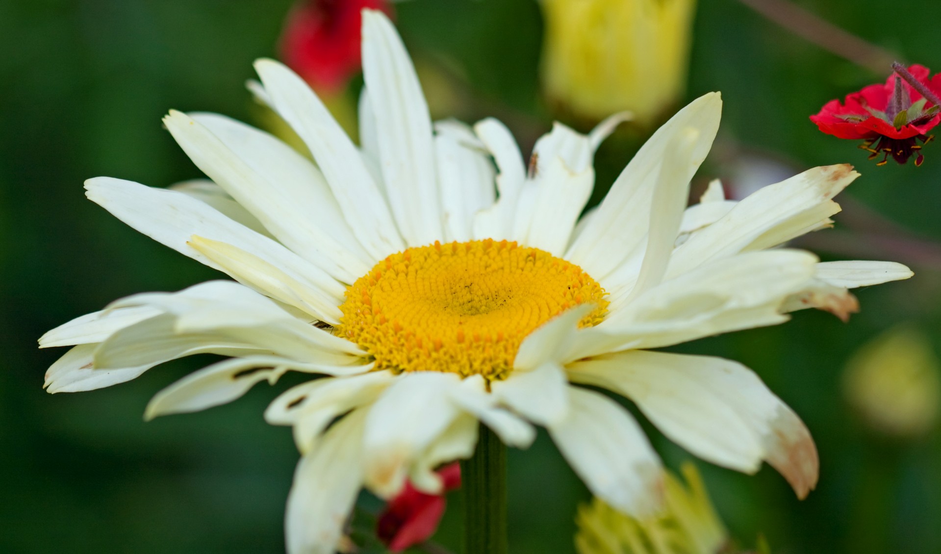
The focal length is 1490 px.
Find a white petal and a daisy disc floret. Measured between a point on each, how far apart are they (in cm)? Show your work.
White petal: pixel (199, 222), depth ≈ 15.0 cm
Daisy disc floret: pixel (461, 305), depth ≈ 15.1 cm
Difference across the image ≈ 2.8 cm
Depth difference = 15.1 - 15.0 = 0.1 cm
Distance = √(difference across the image² + depth difference²) = √(2.8² + 0.1²) = 2.8 cm
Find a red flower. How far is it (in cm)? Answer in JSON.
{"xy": [415, 513], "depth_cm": 15.1}
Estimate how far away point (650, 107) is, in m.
0.190
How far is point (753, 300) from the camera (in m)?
0.122
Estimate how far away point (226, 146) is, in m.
0.155
